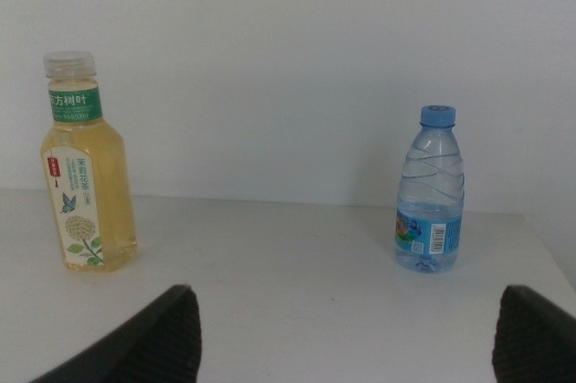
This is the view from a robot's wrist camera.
> does the tool need to go right to center on the yellow tea bottle
No.
> how far away is the yellow tea bottle from the camera in this shot
Tell me briefly.
Depth: 17.3 in.
